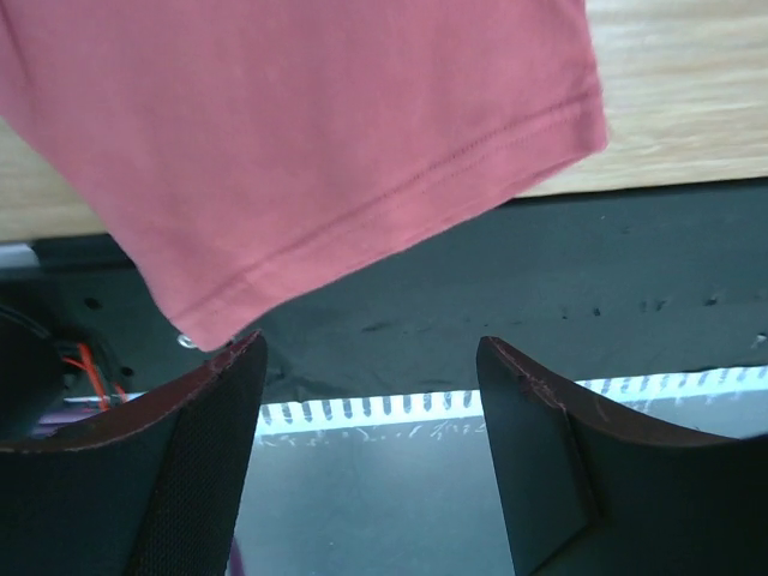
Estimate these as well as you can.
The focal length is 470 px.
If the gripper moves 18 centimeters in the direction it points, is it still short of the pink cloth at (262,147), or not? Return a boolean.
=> false
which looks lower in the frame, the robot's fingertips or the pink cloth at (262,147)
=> the robot's fingertips
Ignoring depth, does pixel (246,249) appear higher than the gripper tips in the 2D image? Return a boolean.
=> true
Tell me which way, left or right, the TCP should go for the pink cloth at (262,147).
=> left
